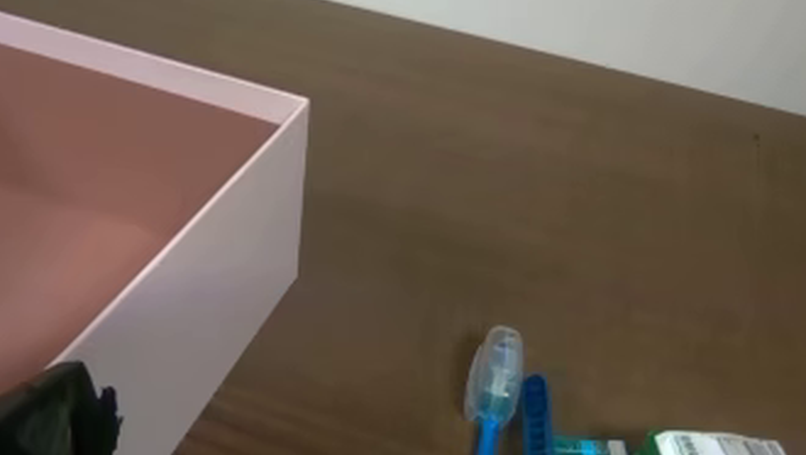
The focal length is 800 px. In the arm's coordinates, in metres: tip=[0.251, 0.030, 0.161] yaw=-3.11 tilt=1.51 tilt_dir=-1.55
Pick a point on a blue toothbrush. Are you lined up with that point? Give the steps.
Blue toothbrush: at (497, 363)
Going straight down, the gripper lands: below the picture
Gap right in the picture ≈ 0.033 m
Gap up in the picture ≈ 0.162 m
Picture right, in the arm's axes = (cos(yaw), sin(yaw)) = (cos(-3.11), sin(-3.11)) = (-1.000, -0.032)
Picture up, in the arm's axes = (-sin(yaw), cos(yaw)) = (0.032, -1.000)
Move = gap right × picture right + gap up × picture up = 0.033 × (-1.000, -0.032) + 0.162 × (0.032, -1.000) = (-0.028, -0.163) m
New position = tip + move = (0.251, 0.030) + (-0.028, -0.163) = (0.223, -0.133) m
Distance to move = √((-0.028)² + (-0.163)²) = 0.165 m
Lined up (within 0.02 m)? 0.165 ≥ 0.02, so no
